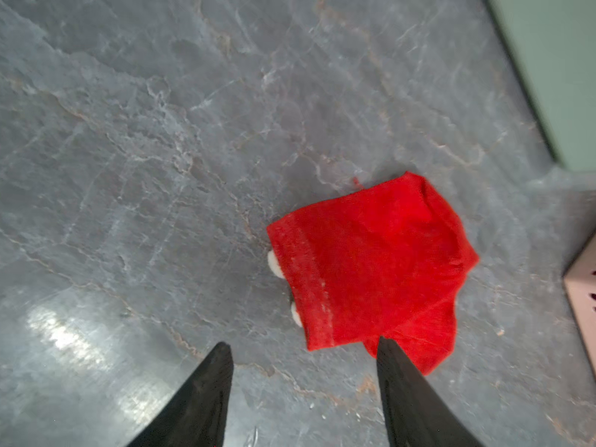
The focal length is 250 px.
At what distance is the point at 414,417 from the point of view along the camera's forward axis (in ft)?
0.22

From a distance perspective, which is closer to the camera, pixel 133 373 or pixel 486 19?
pixel 133 373

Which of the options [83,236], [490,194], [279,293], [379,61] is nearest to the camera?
[83,236]

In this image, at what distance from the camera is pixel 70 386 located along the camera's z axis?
11.1cm

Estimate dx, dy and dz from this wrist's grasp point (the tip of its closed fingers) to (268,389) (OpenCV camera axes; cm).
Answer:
(-1.8, 3.8, 4.6)

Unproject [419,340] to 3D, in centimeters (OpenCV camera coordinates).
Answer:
(8.4, 7.5, 17.3)

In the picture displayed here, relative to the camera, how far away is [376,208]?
0.16m

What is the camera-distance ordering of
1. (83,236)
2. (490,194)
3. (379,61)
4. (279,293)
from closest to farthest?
(83,236) → (279,293) → (379,61) → (490,194)

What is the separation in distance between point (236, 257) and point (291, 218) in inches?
1.42

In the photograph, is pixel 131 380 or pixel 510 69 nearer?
pixel 131 380

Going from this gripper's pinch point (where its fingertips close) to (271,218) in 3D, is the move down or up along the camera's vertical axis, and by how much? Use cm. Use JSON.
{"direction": "up", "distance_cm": 5.1}

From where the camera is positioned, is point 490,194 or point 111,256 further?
point 490,194

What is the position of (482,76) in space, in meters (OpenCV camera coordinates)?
(0.162, -0.121, 0.212)

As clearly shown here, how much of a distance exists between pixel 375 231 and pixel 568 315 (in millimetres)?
263

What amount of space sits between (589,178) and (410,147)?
0.871ft

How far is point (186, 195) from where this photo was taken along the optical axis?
5.05 inches

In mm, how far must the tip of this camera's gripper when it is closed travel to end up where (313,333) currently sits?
41

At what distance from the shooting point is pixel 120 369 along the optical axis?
0.385ft

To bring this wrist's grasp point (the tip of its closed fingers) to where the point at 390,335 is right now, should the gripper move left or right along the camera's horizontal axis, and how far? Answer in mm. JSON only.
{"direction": "right", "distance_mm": 60}

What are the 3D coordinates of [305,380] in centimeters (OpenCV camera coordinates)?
(0.4, 8.6, 15.0)

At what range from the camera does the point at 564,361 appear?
252 mm

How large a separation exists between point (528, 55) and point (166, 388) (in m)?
0.34

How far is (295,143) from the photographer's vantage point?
150mm

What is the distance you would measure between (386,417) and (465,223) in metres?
0.17

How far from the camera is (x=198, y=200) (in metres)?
0.13

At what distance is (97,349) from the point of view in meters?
0.11
